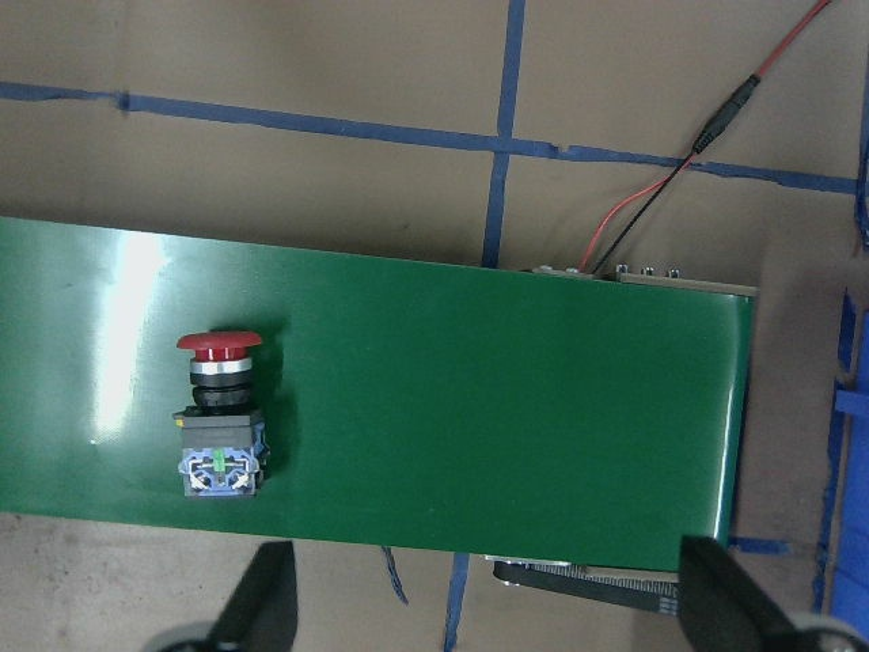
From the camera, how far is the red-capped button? around 310 millimetres
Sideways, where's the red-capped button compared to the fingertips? left: 119 millimetres
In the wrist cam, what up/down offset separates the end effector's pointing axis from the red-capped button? up: 31 millimetres
